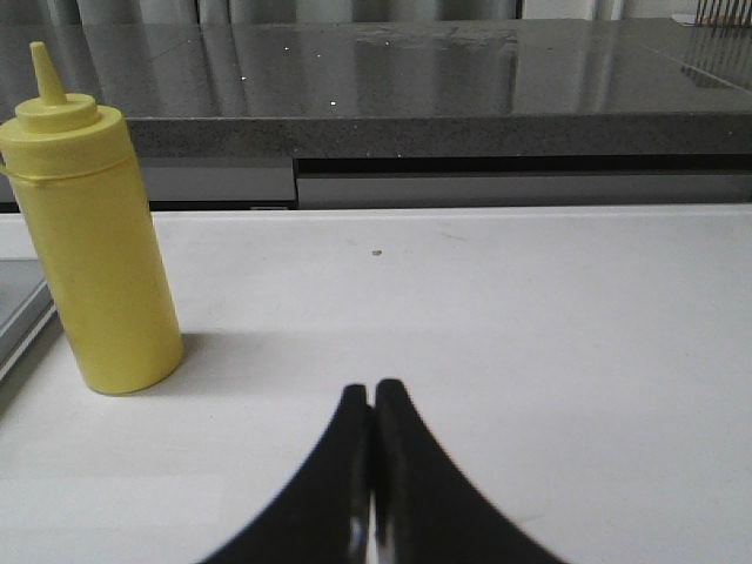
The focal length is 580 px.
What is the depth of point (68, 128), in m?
0.291
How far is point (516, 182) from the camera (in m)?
0.583
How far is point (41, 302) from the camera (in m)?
0.398
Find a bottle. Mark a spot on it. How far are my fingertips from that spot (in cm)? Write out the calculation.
Where the fingertips would meet: pixel (386, 426), depth ≈ 11.7 cm
Bottle: pixel (92, 236), depth ≈ 31.0 cm
Ahead = object depth − fingertip depth = 31.0 − 11.7 = 19.3 cm
Right of the fingertips ≈ -15.2 cm
Down from the fingertips ≈ -4.9 cm
Total distance = √(ahead² + right² + down²) = √(19.3² + (-15.2)² + (-4.9)²) = 25.1 cm
